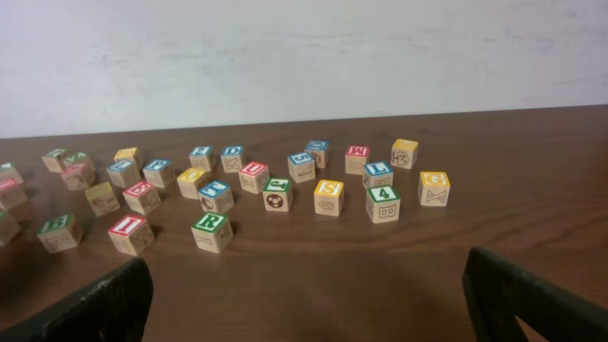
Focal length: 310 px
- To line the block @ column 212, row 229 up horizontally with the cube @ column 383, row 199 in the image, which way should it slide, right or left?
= right
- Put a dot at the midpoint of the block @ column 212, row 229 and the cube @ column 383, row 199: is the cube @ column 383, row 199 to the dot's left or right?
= right
